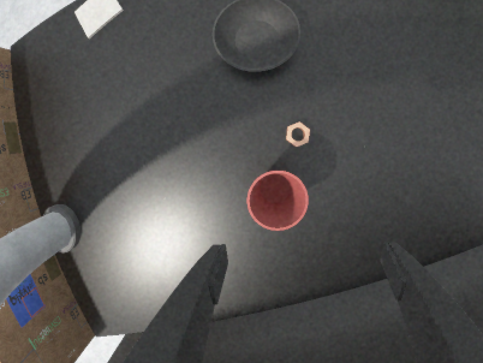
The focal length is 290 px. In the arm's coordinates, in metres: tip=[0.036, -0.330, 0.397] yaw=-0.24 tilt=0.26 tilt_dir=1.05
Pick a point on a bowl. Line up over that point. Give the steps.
Bowl: at (256, 33)
Going straight down, the gripper lands at: (278, 178)
Gap right in the image ≈ -0.027 m
Gap up in the image ≈ 0.228 m
Image right, in the arm's axes = (cos(yaw), sin(yaw)) = (cos(-0.24), sin(-0.24)) = (0.971, -0.238)
Image up, in the arm's axes = (-sin(yaw), cos(yaw)) = (0.238, 0.971)
Move = gap right · image right + gap up · image up = -0.027 · (0.971, -0.238) + 0.228 · (0.238, 0.971) = (0.028, 0.228) m
Goal = tip + move = (0.036, -0.330) + (0.028, 0.228) = (0.064, -0.102) m
Length of the move = √(0.028² + 0.228²) = 0.230 m
Lined up before the move (within 0.02 m)? 0.230 ≥ 0.02, so no
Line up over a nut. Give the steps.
Nut: at (304, 131)
Going straight down, the gripper lands at: (278, 178)
Gap right in the image ≈ 0.039 m
Gap up in the image ≈ 0.070 m
Image right, in the arm's axes = (cos(yaw), sin(yaw)) = (cos(-0.24), sin(-0.24)) = (0.971, -0.238)
Image up, in the arm's axes = (-sin(yaw), cos(yaw)) = (0.238, 0.971)
Move = gap right · image right + gap up · image up = 0.039 · (0.971, -0.238) + 0.070 · (0.238, 0.971) = (0.055, 0.059) m
Goal = tip + move = (0.036, -0.330) + (0.055, 0.059) = (0.091, -0.271) m
Length of the move = √(0.055² + 0.059²) = 0.081 m
Lined up before the move (within 0.02 m)? 0.081 ≥ 0.02, so no
